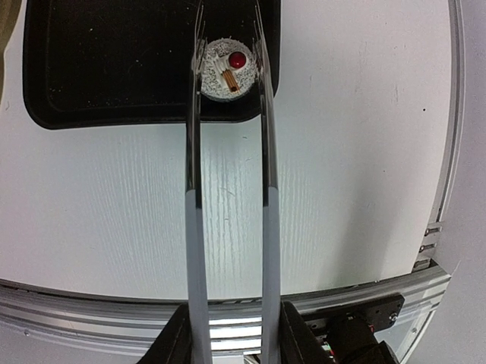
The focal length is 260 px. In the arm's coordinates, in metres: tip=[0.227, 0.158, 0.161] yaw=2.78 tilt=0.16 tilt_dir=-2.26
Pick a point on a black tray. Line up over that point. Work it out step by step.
Black tray: pixel (114, 69)
Spot straight below the gripper: (226, 183)
Offset right in the image ≈ -0.101 m
Offset up in the image ≈ 0.116 m
Image right, in the arm's axes = (cos(yaw), sin(yaw)) = (cos(2.78), sin(2.78)) = (-0.935, 0.354)
Image up, in the arm's axes = (-sin(yaw), cos(yaw)) = (-0.354, -0.935)
Move = offset right × image right + offset up × image up = -0.101 × (-0.935, 0.354) + 0.116 × (-0.354, -0.935) = (0.053, -0.144) m
New position = tip + move = (0.227, 0.158) + (0.053, -0.144) = (0.280, 0.014) m
Distance to move = √(0.053² + (-0.144)²) = 0.153 m
Lined up before moving (within 0.02 m)? 0.153 ≥ 0.02, so no
